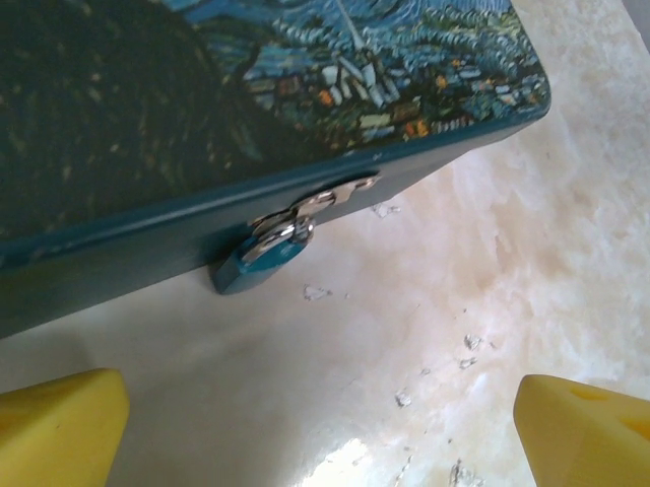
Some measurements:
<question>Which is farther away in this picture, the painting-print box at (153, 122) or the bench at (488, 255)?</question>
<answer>the bench</answer>
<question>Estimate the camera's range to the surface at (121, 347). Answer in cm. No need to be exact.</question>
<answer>11 centimeters</answer>
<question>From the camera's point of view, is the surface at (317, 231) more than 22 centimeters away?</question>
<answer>no</answer>
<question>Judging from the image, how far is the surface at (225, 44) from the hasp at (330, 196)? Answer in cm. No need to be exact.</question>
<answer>3 centimeters</answer>
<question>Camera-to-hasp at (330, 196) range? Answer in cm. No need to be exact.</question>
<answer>9 centimeters</answer>
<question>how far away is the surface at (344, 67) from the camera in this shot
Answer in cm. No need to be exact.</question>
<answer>8 centimeters</answer>
